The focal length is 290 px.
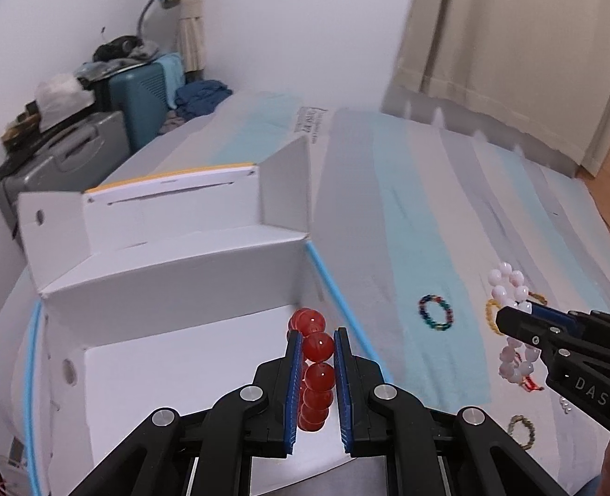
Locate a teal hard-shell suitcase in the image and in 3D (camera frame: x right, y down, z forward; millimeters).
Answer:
[143,95], at (-559, -537, 769)

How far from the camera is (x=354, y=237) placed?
21.21 inches

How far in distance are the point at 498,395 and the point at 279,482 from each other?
0.327m

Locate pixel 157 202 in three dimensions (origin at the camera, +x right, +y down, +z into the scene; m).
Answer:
(-0.264, -0.085, 0.462)

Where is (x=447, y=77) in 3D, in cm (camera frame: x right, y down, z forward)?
(55.1, -69.6, 88.9)

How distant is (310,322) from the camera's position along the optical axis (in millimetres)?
123

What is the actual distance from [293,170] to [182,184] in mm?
235

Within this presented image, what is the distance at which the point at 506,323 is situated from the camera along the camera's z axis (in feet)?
0.489

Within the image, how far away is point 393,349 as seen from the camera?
0.362 meters

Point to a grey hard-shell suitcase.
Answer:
(68, 151)

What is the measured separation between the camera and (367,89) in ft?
3.569

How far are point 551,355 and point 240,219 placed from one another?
504 mm

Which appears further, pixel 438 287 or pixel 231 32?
pixel 231 32

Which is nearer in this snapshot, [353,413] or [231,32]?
[353,413]

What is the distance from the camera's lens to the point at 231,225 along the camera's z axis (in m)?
0.519

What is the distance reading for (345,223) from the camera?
568mm

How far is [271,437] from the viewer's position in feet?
0.193

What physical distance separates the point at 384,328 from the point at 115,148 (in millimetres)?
921

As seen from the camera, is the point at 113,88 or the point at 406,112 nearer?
the point at 113,88
